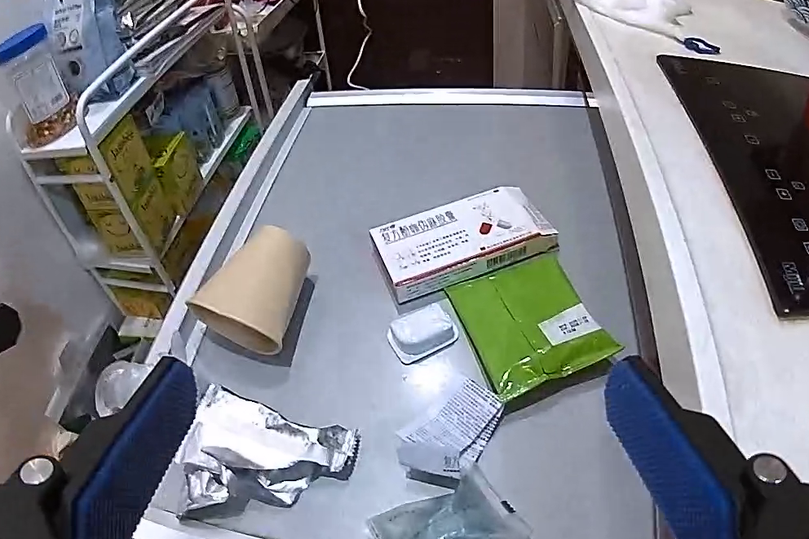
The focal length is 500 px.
Query: Trimming one side off the image so that the crumpled silver foil wrapper stays in, which side goes, the right or left?
Result: Right
Query: Seen from the reverse side of a transparent slide of this photo, which side of the tipped brown paper cup is the paper leaflet on: left or right?
Result: Left
Query: If the camera image is displayed rotated a half-turn, which side, right or left, would the crumpled silver foil wrapper be on relative to the paper leaflet?
Result: Right
Query: A hand sweeping in sideways from the left side of the frame would come level with which one first, the green pouch or the tipped brown paper cup?
Result: The tipped brown paper cup
Query: In a coordinate system for this image where y increases upward, would the paper leaflet get a higher y value than the tipped brown paper cup?
Result: No
